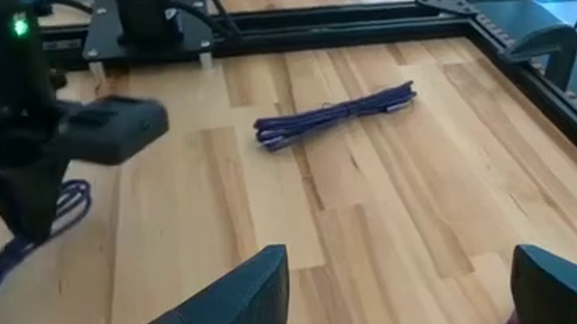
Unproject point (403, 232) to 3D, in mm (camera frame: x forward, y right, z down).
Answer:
(363, 83, 51)

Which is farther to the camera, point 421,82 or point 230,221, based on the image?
point 421,82

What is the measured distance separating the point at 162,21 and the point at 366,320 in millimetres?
378

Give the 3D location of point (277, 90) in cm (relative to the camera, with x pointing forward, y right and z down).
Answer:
(52.0, -0.9, -7.1)

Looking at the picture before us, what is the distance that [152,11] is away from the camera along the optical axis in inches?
21.13

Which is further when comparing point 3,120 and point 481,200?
point 481,200

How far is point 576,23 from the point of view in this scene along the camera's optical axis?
8.215ft

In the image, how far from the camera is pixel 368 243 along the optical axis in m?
0.355

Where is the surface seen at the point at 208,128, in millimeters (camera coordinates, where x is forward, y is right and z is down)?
(470, -69, -29)

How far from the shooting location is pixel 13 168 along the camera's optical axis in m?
0.296

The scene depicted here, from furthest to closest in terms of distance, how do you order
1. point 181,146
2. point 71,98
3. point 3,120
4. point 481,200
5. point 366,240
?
point 71,98 → point 181,146 → point 481,200 → point 366,240 → point 3,120

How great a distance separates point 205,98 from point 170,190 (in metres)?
0.134

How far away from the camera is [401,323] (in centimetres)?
30.4

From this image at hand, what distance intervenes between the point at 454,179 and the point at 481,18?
300 millimetres

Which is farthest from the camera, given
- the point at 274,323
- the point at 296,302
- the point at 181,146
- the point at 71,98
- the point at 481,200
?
the point at 71,98

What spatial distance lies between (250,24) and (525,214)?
378 millimetres

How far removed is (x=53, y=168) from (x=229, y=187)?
0.132 metres

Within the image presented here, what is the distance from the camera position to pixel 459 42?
0.597 m

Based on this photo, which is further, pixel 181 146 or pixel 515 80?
pixel 515 80

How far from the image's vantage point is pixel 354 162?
427mm

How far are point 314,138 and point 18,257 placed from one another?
9.26 inches

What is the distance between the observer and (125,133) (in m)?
0.276

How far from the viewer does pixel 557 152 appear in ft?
1.404
